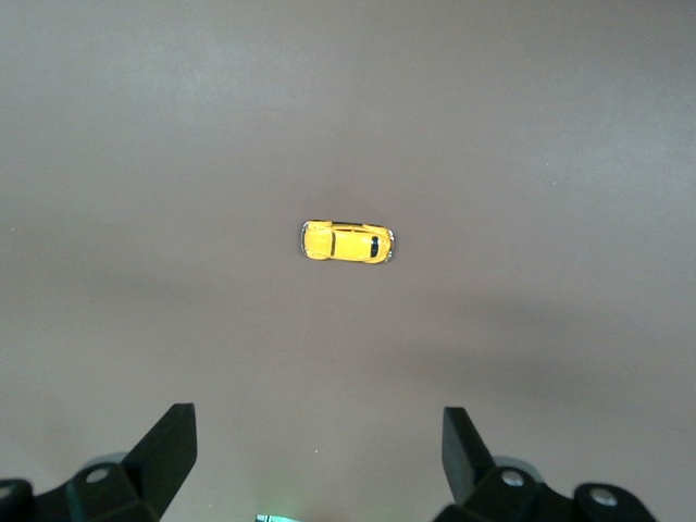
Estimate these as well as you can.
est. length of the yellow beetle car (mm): 111
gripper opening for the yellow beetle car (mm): 45
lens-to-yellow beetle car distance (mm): 503
